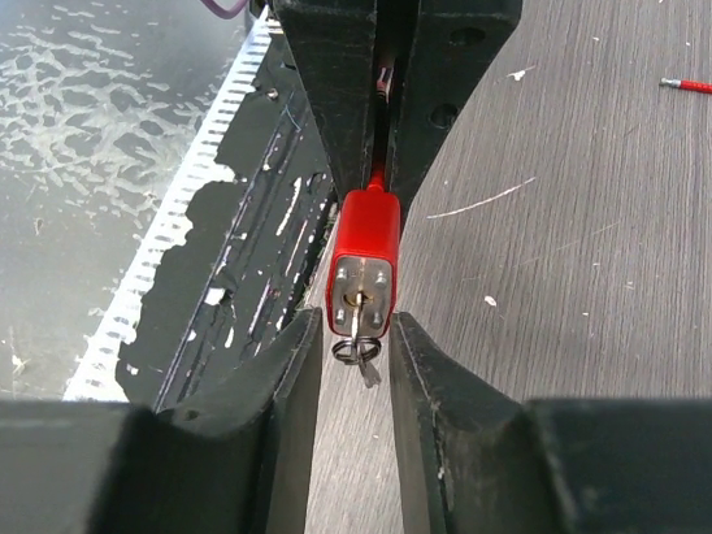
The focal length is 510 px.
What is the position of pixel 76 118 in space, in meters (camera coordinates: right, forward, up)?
(-0.245, 0.445, 0.130)

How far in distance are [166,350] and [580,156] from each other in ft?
1.023

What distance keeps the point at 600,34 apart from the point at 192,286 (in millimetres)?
367

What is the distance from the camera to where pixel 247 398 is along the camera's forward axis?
0.084 metres

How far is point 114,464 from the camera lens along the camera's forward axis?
3.3 cm

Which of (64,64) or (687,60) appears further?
(64,64)

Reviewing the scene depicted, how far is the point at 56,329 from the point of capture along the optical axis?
35.9cm

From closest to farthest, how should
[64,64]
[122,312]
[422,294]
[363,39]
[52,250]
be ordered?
[363,39] → [422,294] → [122,312] → [52,250] → [64,64]

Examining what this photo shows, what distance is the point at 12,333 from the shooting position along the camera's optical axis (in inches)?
14.29

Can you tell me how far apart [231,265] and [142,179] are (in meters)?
0.115

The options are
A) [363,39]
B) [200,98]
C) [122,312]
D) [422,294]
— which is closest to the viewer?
[363,39]

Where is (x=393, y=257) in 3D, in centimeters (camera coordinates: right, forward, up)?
(1.0, 13.9, 0.3)

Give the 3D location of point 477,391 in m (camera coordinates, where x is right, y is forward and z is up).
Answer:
(0.021, 0.087, -0.021)

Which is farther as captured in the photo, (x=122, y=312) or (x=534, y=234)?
(x=122, y=312)

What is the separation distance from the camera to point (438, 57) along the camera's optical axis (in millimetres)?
121

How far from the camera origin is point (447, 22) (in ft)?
0.354

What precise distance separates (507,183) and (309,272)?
0.150m

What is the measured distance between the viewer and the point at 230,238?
1.209 ft

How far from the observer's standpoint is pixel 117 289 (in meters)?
0.365

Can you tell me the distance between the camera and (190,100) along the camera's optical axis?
1.419ft

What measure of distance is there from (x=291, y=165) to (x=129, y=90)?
0.597 ft

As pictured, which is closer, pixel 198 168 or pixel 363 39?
pixel 363 39

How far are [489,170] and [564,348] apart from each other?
0.134 meters
